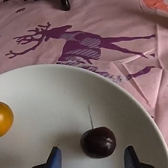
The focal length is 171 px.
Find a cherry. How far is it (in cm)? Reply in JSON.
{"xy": [98, 142], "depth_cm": 13.9}
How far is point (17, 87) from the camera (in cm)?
18.4
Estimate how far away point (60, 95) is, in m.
0.183
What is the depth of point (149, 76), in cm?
20.0
